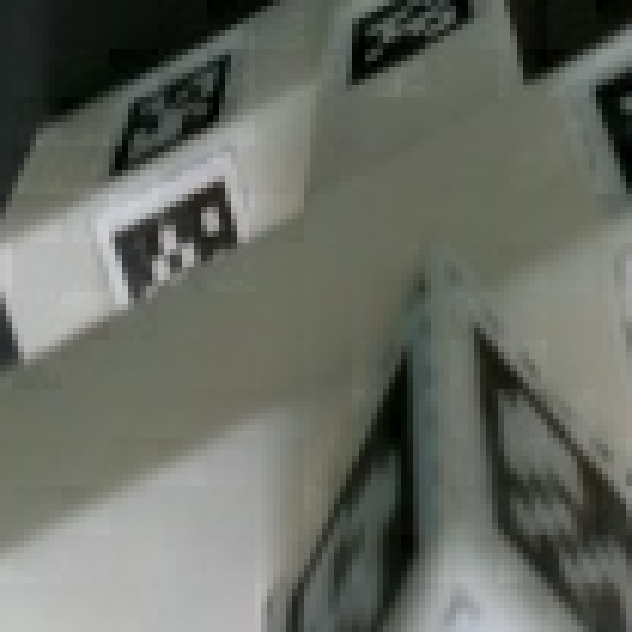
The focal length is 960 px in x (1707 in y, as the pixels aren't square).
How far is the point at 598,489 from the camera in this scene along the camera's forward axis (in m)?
0.085

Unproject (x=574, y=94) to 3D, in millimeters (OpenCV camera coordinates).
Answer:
(29, -14, 105)

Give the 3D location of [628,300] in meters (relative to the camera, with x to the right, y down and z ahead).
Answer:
(0.030, -0.001, 0.090)

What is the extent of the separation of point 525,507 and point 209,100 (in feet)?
0.366

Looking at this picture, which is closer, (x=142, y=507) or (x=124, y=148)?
(x=142, y=507)

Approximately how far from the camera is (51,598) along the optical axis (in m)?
0.104

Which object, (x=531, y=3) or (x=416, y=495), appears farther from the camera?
(x=531, y=3)

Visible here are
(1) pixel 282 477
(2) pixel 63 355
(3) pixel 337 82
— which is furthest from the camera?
(3) pixel 337 82

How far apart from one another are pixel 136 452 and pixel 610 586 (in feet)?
0.167

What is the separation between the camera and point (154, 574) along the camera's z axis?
103mm

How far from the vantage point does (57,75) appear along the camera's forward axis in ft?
0.645

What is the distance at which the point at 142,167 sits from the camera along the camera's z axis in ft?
0.557

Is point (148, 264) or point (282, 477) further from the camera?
point (148, 264)

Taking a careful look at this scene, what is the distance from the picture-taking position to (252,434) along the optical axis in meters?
0.099

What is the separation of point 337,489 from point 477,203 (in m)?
0.024

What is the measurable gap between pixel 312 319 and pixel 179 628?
0.023 metres

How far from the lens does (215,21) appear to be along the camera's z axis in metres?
0.191

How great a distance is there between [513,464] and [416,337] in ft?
0.041

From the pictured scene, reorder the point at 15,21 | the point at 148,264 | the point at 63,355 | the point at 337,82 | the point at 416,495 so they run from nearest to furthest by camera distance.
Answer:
the point at 416,495 → the point at 63,355 → the point at 337,82 → the point at 148,264 → the point at 15,21

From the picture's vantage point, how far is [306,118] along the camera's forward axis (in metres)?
0.163

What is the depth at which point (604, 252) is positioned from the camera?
9.0 centimetres

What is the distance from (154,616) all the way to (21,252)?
0.263ft

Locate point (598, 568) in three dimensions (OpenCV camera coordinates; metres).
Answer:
(0.023, 0.012, 0.076)
